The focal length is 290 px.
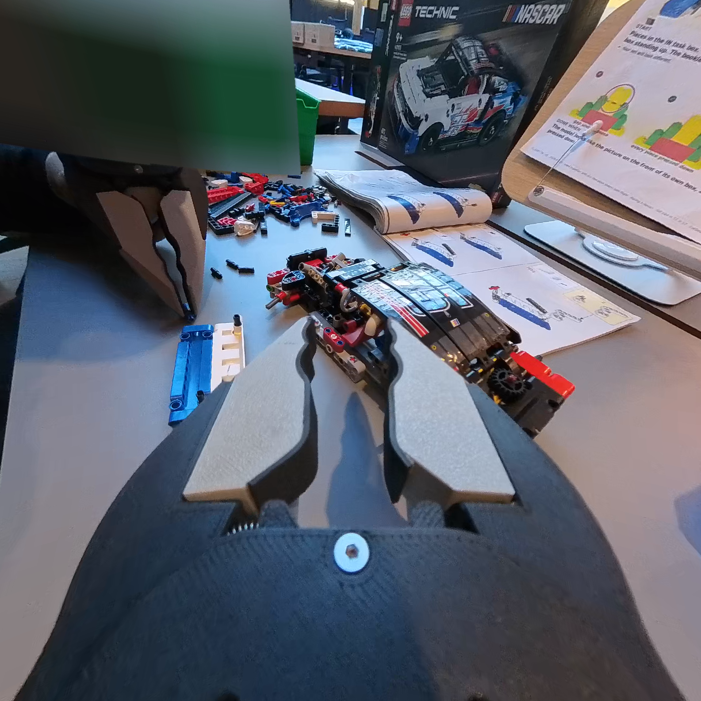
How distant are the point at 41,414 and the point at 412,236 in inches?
16.25

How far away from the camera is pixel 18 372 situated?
0.199 meters

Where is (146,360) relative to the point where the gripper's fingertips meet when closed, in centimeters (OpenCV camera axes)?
(-15.1, 2.2, 6.6)

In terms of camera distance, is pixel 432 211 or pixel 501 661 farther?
pixel 432 211

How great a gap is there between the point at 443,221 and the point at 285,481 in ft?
1.471

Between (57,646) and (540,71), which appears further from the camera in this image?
(540,71)

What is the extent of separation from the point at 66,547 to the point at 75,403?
88 millimetres

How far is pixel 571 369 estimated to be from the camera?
0.266 m

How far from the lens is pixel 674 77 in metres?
0.318

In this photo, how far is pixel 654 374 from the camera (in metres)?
0.275

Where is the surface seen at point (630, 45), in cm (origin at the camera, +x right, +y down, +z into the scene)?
(32.4, -35.3, 34.0)

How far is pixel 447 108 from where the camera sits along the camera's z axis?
1.804ft

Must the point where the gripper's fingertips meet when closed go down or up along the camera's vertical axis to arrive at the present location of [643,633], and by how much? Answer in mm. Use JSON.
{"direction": "down", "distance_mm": 57}

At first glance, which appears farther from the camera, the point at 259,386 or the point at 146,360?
the point at 146,360

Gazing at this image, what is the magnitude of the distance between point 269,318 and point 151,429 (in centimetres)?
12.6

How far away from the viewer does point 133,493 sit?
6.2 cm

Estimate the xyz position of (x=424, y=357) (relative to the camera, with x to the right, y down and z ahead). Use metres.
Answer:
(0.027, 0.003, 0.106)

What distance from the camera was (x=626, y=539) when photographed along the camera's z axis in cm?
17.0

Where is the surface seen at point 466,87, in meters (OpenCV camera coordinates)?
(0.201, -0.455, 0.509)

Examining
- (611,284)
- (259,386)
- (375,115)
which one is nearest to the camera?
(259,386)

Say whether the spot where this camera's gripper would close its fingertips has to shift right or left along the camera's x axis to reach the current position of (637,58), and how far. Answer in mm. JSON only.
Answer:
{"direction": "right", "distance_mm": 328}

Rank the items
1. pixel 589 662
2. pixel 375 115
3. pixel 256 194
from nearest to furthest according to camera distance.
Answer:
pixel 589 662 → pixel 256 194 → pixel 375 115

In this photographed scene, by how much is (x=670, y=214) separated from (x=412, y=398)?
42.6 cm

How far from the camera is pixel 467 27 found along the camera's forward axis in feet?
1.570

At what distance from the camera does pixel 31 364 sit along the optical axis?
0.672ft

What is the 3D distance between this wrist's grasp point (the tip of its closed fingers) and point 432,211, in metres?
0.338

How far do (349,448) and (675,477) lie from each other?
22.5 centimetres
